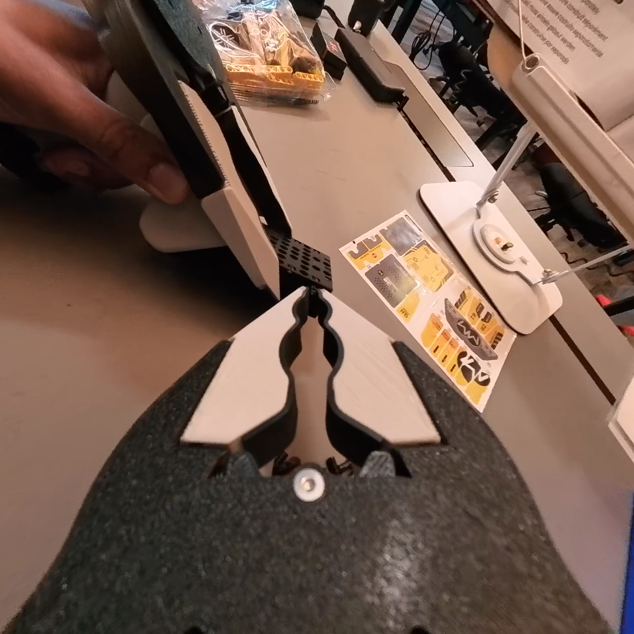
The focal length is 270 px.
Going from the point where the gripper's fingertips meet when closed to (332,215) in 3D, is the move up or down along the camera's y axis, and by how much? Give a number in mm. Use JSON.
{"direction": "up", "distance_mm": 85}

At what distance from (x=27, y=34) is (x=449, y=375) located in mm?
311

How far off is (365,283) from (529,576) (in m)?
0.213

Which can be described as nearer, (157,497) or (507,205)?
(157,497)

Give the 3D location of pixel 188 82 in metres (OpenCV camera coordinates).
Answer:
(-0.054, -0.098, 0.111)

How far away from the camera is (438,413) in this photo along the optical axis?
71mm

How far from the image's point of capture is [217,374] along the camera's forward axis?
0.082 m

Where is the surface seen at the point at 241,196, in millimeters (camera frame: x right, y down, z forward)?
(-36, -56, 125)

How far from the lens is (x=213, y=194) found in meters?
0.115

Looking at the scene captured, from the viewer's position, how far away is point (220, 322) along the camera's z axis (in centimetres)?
17.4

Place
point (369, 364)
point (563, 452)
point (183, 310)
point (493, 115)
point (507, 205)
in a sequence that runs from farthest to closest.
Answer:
point (493, 115)
point (507, 205)
point (563, 452)
point (183, 310)
point (369, 364)

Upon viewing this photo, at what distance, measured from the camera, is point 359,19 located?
479 millimetres

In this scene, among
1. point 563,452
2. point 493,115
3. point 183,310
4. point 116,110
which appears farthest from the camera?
point 493,115

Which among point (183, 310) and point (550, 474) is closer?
point (183, 310)

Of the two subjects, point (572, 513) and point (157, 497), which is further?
point (572, 513)

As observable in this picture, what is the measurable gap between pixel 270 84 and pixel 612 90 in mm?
289

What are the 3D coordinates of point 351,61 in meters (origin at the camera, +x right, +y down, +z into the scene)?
(0.054, -0.395, 0.411)

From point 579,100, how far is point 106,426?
15.42 inches

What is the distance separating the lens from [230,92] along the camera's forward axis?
0.543 ft

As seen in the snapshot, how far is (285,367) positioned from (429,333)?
0.200 metres

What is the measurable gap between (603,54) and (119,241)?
37.5 cm

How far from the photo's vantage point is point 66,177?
0.141 meters

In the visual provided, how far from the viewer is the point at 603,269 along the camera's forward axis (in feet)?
8.643

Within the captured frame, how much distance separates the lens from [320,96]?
31.6cm

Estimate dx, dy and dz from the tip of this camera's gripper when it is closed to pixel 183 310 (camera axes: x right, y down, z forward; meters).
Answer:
(-0.084, 0.011, 0.015)

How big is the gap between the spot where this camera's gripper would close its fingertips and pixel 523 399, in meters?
0.251

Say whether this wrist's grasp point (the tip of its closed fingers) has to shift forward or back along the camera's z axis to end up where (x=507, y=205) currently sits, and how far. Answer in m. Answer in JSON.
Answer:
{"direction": "forward", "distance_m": 0.295}
